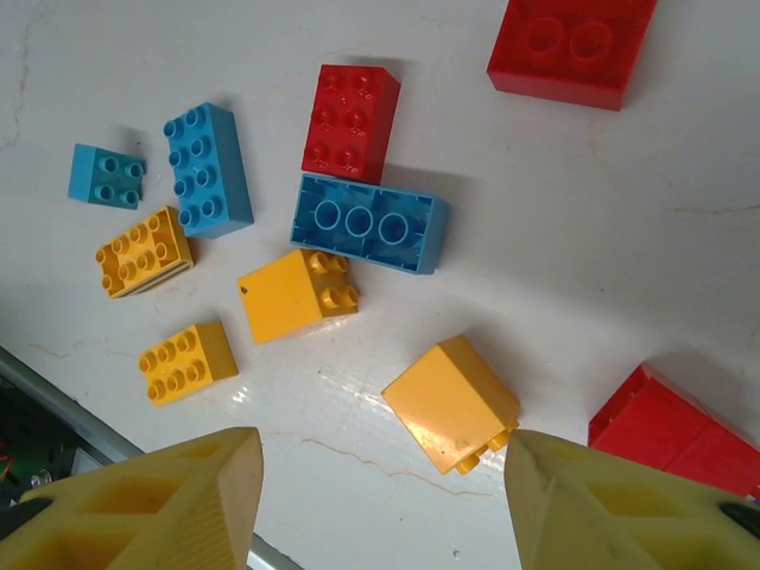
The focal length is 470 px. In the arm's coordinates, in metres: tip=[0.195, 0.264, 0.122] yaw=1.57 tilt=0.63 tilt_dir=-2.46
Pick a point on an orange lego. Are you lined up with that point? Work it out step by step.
Orange lego: pixel (449, 398)
Spot straight below the gripper: (480, 380)
Error right in the image ~ -0.010 m
Error up in the image ~ -0.007 m
Image right, in the arm's axes = (cos(yaw), sin(yaw)) = (cos(1.57), sin(1.57)) = (0.001, 1.000)
Image up, in the arm's axes = (-sin(yaw), cos(yaw)) = (-1.000, 0.001)
Move = error right * image right + error up * image up = -0.010 * (0.001, 1.000) + (-0.007) * (-1.000, 0.001) = (0.007, -0.010) m
New position = tip + move = (0.195, 0.264) + (0.007, -0.010) = (0.202, 0.254) m
Distance to move = sqrt(0.007**2 + (-0.010)**2) = 0.012 m
Lined up (within 0.02 m)? 0.012 < 0.02, so yes
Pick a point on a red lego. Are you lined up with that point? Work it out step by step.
Red lego: pixel (561, 50)
Spot straight below the gripper: (480, 380)
Error right in the image ~ 0.027 m
Error up in the image ~ 0.117 m
Image right, in the arm's axes = (cos(yaw), sin(yaw)) = (cos(1.57), sin(1.57)) = (0.001, 1.000)
Image up, in the arm's axes = (-sin(yaw), cos(yaw)) = (-1.000, 0.001)
Move = error right * image right + error up * image up = 0.027 * (0.001, 1.000) + 0.117 * (-1.000, 0.001) = (-0.117, 0.027) m
New position = tip + move = (0.195, 0.264) + (-0.117, 0.027) = (0.078, 0.291) m
Distance to move = sqrt((-0.117)**2 + 0.027**2) = 0.120 m
Lined up (within 0.02 m)? 0.120 >= 0.02, so no
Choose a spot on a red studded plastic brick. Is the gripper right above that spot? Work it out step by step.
Red studded plastic brick: pixel (358, 97)
Spot straight below the gripper: (480, 380)
Error right in the image ~ -0.054 m
Error up in the image ~ 0.114 m
Image right, in the arm's axes = (cos(yaw), sin(yaw)) = (cos(1.57), sin(1.57)) = (0.001, 1.000)
Image up, in the arm's axes = (-sin(yaw), cos(yaw)) = (-1.000, 0.001)
Move = error right * image right + error up * image up = -0.054 * (0.001, 1.000) + 0.114 * (-1.000, 0.001) = (-0.114, -0.054) m
New position = tip + move = (0.195, 0.264) + (-0.114, -0.054) = (0.081, 0.210) m
Distance to move = sqrt((-0.114)**2 + (-0.054)**2) = 0.126 m
Lined up (within 0.02 m)? 0.126 >= 0.02, so no
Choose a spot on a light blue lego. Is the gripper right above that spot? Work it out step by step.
Light blue lego: pixel (107, 178)
Spot straight below the gripper: (480, 380)
Error right in the image ~ -0.217 m
Error up in the image ~ 0.095 m
Image right, in the arm's axes = (cos(yaw), sin(yaw)) = (cos(1.57), sin(1.57)) = (0.001, 1.000)
Image up, in the arm's axes = (-sin(yaw), cos(yaw)) = (-1.000, 0.001)
Move = error right * image right + error up * image up = -0.217 * (0.001, 1.000) + 0.095 * (-1.000, 0.001) = (-0.095, -0.217) m
New position = tip + move = (0.195, 0.264) + (-0.095, -0.217) = (0.100, 0.047) m
Distance to move = sqrt((-0.095)**2 + (-0.217)**2) = 0.237 m
Lined up (within 0.02 m)? 0.237 >= 0.02, so no
